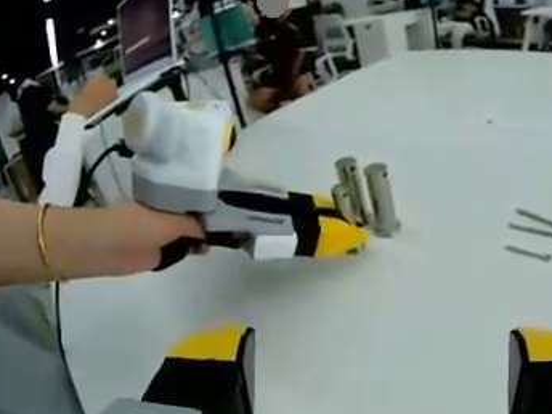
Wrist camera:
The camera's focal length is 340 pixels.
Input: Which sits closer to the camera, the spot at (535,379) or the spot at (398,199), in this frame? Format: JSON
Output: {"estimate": "spot at (535,379)"}
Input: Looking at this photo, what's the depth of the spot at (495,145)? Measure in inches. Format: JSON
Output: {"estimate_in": 14}
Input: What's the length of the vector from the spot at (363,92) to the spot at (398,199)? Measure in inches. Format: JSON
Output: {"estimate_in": 18}
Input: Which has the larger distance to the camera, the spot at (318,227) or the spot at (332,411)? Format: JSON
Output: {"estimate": "spot at (318,227)"}
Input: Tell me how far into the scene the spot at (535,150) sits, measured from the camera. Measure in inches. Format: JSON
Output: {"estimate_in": 12}
